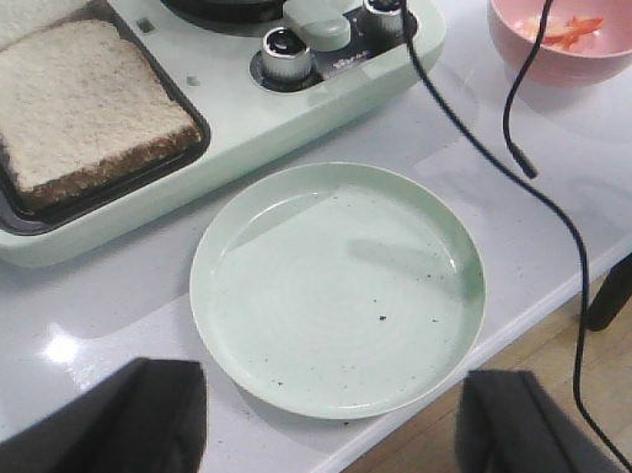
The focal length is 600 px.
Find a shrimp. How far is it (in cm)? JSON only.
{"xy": [573, 27], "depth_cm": 50.1}
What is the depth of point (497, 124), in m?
0.481
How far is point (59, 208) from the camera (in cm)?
35.2
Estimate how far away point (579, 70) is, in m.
0.448
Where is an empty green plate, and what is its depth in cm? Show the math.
Location: (337, 289)
Opposite edges: (189, 291), (486, 291)
Apparent size = 486 - 189 = 297 px
Real size ≈ 18.5 cm
Distance from the camera = focal length * real size / apparent size = 600 * 18.5 / 297 = 37.4 cm
